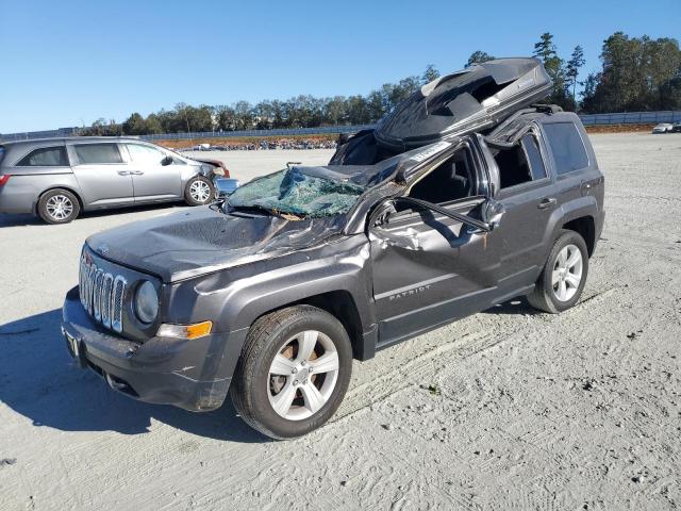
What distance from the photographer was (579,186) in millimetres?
5113

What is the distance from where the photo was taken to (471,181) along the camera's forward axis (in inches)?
170

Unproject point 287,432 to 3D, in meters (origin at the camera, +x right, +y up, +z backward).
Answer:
(-0.31, -1.04, -3.24)

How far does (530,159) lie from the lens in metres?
4.78

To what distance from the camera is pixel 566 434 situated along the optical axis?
3248 millimetres

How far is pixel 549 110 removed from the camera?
5320 mm

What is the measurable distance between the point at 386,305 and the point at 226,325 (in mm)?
1134

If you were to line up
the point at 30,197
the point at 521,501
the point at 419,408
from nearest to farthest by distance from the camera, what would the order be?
the point at 521,501
the point at 419,408
the point at 30,197

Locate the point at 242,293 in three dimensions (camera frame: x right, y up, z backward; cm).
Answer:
(-53, -20, -299)

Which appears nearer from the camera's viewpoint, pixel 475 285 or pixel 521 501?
pixel 521 501

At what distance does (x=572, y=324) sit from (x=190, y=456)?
11.3 feet

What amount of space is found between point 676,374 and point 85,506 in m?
3.86

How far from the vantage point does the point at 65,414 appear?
12.0ft

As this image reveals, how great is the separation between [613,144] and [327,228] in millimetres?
36672

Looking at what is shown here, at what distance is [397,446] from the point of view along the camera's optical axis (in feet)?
10.5

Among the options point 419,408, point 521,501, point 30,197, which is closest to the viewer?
point 521,501

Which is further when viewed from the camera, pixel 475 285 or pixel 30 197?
pixel 30 197

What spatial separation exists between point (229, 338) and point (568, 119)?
4.04 m

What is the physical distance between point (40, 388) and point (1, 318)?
1.91m

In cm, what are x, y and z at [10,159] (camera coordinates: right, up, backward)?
(-626, 183, -1052)

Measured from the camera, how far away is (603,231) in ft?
27.5

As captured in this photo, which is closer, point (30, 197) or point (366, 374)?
point (366, 374)

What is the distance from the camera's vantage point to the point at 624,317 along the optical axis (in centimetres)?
502
